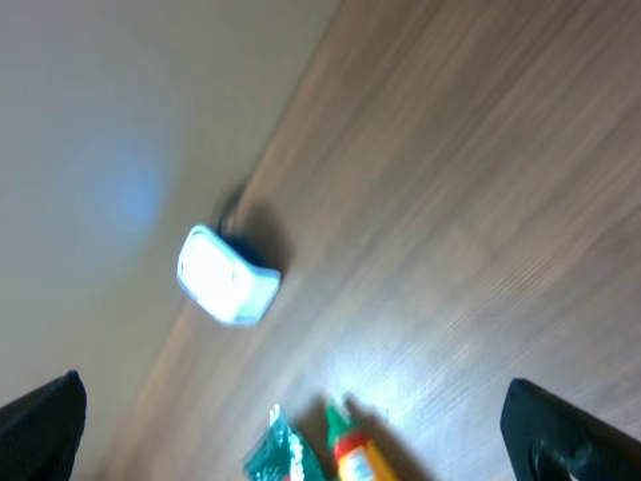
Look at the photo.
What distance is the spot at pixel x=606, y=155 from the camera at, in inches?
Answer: Approx. 13.9 in
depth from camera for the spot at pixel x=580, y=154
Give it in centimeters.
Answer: Approx. 36.6 cm
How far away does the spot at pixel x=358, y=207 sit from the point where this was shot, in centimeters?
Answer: Approx. 51.4 cm
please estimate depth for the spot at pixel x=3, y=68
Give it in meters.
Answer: Approx. 0.371 m
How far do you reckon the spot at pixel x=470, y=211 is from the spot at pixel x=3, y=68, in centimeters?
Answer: Approx. 45.3 cm
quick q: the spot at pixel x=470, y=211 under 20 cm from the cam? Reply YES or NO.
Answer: NO
